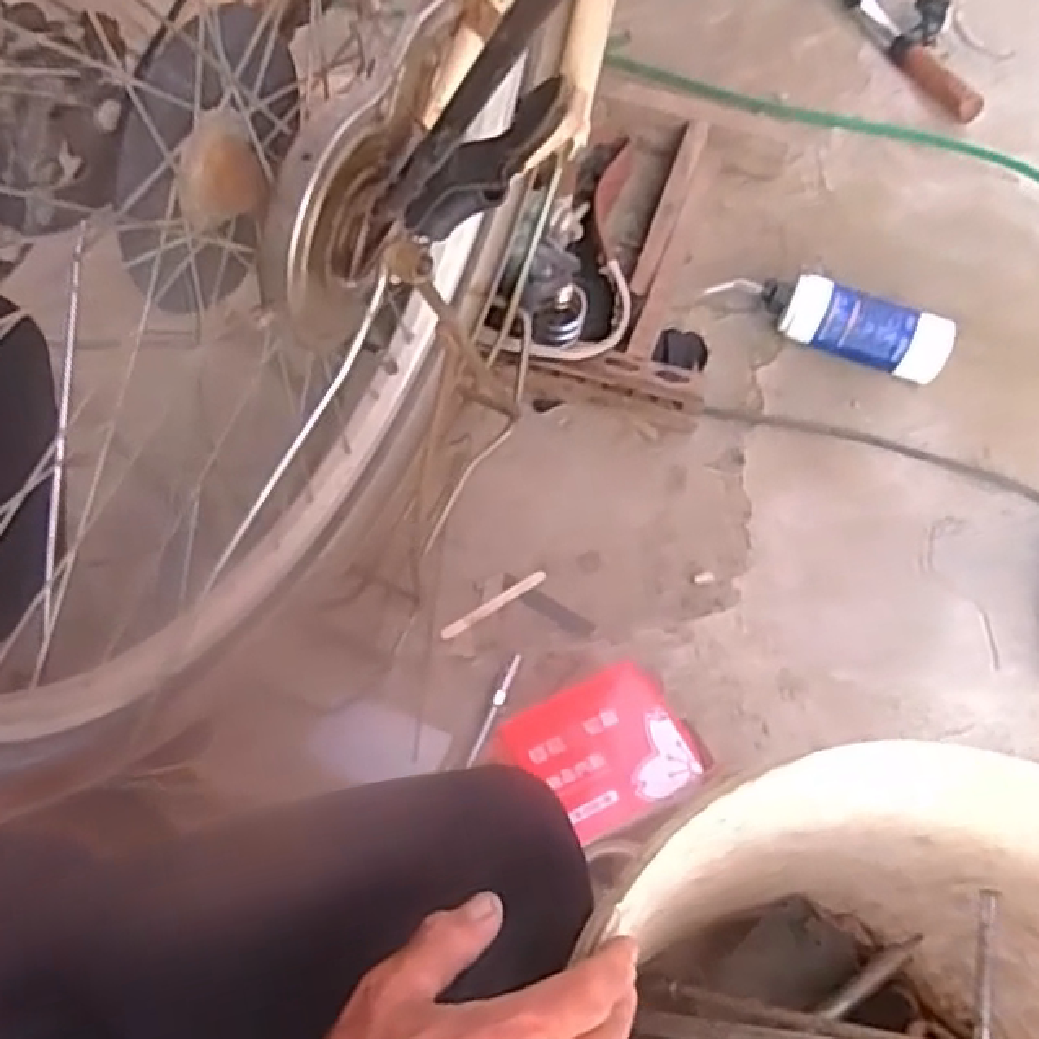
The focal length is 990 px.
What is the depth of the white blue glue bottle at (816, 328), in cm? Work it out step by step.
Opposite edges: (707, 289), (943, 369)
Physical size ≈ 24.6 cm
Size in the image = sqrt((943 - 707)^2 + (369 - 289)^2) = 249 px
Distance = focal length * physical size / size in the image = 990 * 24.6 / 249 = 97.8 cm
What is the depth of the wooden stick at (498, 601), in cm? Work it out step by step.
Opposite edges: (438, 639), (544, 573)
Physical size ≈ 11.0 cm
Size in the image = sqrt((544 - 438)^2 + (639 - 573)^2) = 125 px
Distance = focal length * physical size / size in the image = 990 * 11.0 / 125 = 87.1 cm
